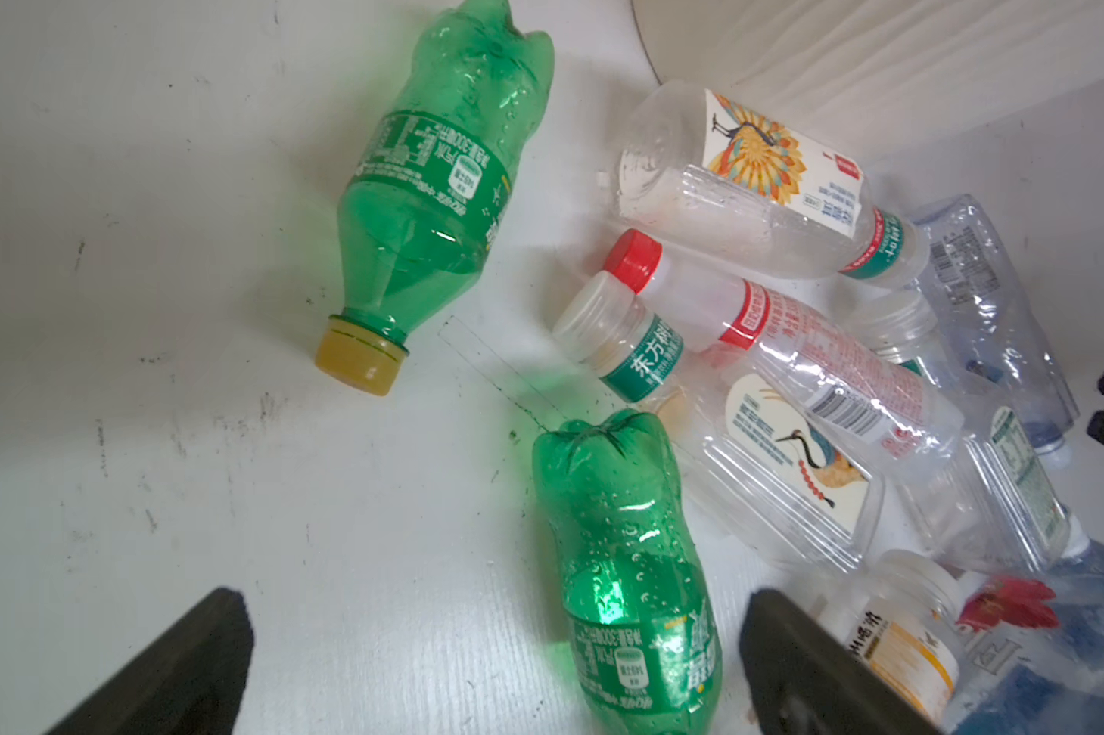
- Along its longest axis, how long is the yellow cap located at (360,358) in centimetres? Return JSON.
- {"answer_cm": 2.9}
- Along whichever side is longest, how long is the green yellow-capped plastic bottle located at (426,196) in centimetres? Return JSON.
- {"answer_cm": 15.4}
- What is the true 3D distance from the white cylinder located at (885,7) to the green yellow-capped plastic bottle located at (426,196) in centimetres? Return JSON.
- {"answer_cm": 20.2}
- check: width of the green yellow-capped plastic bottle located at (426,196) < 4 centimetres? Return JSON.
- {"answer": false}
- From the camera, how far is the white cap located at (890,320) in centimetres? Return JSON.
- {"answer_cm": 30.3}
